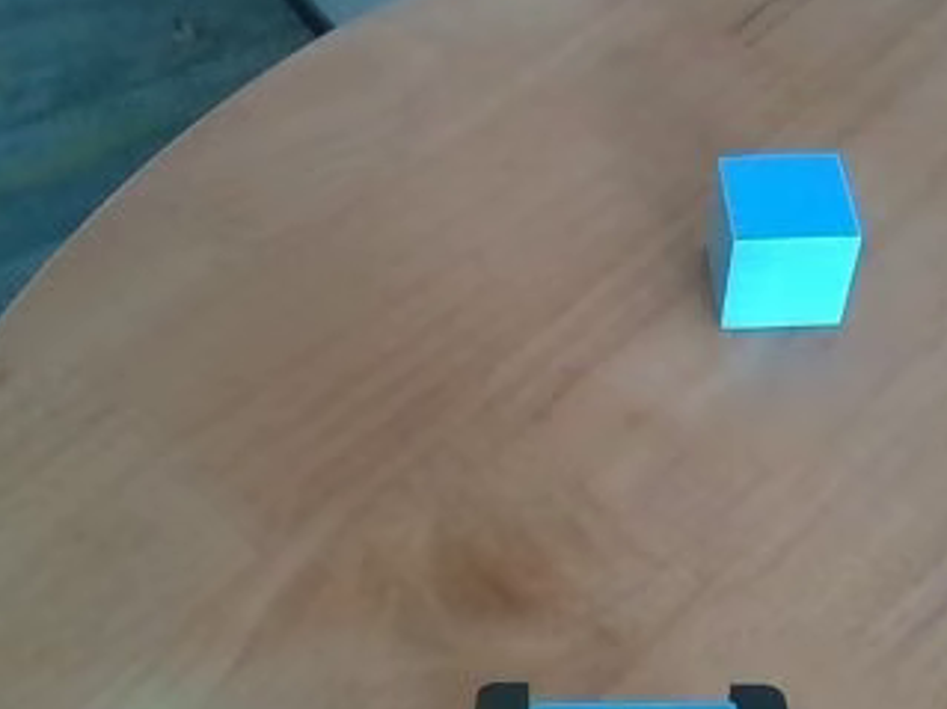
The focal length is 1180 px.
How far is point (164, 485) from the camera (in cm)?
26.5
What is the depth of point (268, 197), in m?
0.322
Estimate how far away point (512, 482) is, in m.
0.264
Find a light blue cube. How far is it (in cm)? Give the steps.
Position in the image: (785, 232)
Opposite edges: (786, 155), (786, 327)
Size in pixels = 327 - 155 = 172 px
Real size ≈ 4.1 cm
Distance = focal length * real size / size in pixels = 1180 * 4.1 / 172 = 28.1 cm
